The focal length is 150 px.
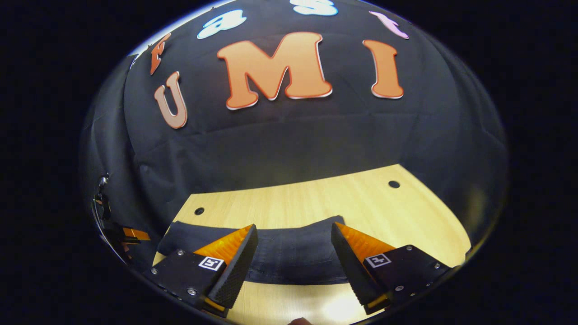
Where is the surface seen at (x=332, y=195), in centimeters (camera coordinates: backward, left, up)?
(-54.3, -17.2, -13.2)

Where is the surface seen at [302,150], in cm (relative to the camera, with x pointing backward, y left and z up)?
(-54.8, -5.2, 6.7)

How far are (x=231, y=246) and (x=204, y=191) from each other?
0.735 m

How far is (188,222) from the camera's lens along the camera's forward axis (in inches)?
18.57

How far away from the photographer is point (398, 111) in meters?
0.431

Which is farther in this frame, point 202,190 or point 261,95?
point 202,190

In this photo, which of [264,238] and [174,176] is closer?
[264,238]

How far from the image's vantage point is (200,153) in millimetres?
546

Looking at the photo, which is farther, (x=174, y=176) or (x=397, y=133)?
(x=174, y=176)

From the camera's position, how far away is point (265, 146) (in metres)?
0.533

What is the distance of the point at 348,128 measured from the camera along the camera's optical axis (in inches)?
19.22

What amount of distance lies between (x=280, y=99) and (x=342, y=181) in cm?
46.4

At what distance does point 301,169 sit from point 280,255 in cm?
39.3

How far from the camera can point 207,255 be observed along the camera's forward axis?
7.5cm

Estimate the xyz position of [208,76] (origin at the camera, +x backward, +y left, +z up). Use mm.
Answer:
(-345, 280, 355)

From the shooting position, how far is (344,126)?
19.05 inches

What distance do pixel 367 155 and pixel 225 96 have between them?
0.629 metres

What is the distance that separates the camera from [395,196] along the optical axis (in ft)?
1.485

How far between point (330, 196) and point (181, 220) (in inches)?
26.80

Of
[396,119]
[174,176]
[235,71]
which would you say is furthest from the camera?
[174,176]

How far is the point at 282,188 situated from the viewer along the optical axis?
2.097ft

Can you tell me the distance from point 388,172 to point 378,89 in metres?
0.460

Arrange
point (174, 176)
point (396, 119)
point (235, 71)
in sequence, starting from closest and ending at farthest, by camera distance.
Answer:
point (235, 71) → point (396, 119) → point (174, 176)
